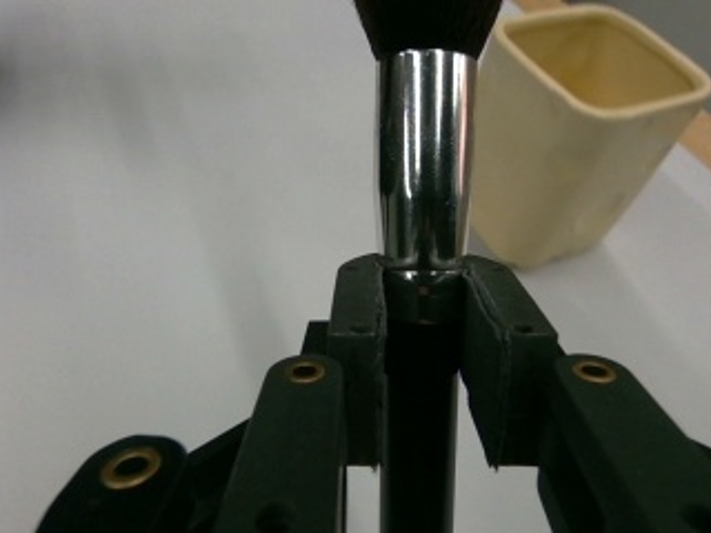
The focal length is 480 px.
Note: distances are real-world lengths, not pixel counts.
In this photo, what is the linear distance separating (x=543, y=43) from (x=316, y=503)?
26.2 cm

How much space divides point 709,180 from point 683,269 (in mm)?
98

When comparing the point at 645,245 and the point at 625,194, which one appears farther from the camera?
the point at 645,245

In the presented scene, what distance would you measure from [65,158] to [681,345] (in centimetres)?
37.0

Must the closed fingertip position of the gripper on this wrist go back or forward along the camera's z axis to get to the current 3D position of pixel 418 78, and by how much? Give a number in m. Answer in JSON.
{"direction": "back", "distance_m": 0.033}

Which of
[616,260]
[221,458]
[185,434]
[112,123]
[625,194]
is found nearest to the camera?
[221,458]

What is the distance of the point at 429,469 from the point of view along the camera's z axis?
3.47 inches

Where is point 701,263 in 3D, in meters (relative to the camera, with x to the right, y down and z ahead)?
(0.212, -0.002, 0.284)

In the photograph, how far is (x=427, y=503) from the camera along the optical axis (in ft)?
0.289

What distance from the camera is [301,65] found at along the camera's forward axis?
376 mm

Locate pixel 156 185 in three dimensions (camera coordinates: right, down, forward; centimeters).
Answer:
(-11.8, -4.8, 29.3)

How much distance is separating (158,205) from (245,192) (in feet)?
0.162

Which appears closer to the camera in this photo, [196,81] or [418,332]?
[418,332]

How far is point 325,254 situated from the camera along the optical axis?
0.271 meters

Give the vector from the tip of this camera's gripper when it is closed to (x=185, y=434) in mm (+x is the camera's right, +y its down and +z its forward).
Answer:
(-87, 65, 98)

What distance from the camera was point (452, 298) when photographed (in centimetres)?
8.3

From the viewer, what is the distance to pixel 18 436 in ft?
0.675

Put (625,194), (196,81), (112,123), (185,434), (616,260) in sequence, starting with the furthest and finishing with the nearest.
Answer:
(196,81) → (112,123) → (616,260) → (625,194) → (185,434)

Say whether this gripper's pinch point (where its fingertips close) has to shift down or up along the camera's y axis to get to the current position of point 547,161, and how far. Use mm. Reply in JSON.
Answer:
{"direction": "up", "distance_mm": 53}

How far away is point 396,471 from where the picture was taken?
0.088 m

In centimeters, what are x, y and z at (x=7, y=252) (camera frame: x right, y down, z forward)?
(-18.0, -0.8, 25.9)

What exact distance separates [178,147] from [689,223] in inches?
13.19

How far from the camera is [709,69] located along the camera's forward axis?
124.1cm

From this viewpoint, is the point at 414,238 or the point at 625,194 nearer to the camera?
the point at 414,238

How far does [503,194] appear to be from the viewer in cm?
24.4

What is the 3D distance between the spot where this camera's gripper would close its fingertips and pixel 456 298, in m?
0.029
